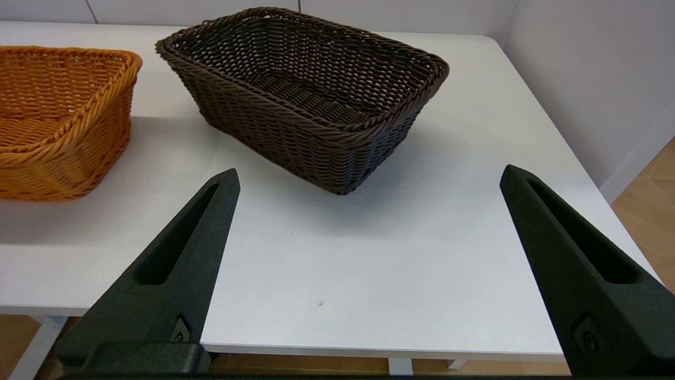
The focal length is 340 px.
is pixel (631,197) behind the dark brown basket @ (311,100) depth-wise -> Yes
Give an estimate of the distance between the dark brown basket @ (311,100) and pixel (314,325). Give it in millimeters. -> 317 mm
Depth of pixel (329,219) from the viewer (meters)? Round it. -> 0.34 m
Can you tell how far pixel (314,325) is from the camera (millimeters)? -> 260 mm
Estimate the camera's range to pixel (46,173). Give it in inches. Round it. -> 12 in
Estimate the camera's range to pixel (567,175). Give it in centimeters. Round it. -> 39 cm
